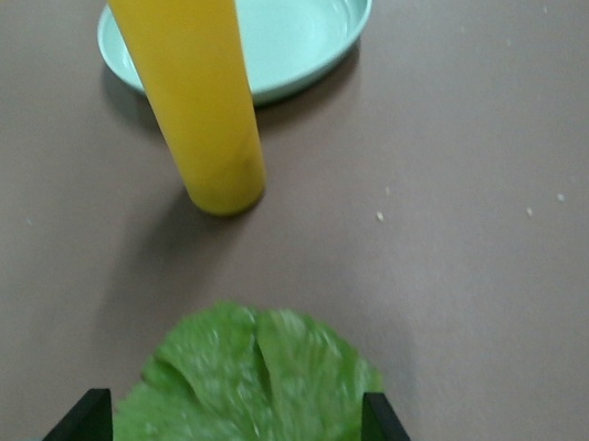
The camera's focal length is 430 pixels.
Input: Which is nearer to bumping into the bottom border of the picture: the ruffled green lettuce leaf or the yellow squeeze bottle at (195, 88)? Return JSON.
Output: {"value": "the ruffled green lettuce leaf"}
Input: Splitting the image down the middle and listing items per half, on which half's list, right or left, does the yellow squeeze bottle at (195, 88) not appear? Return JSON.
Output: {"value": "right"}
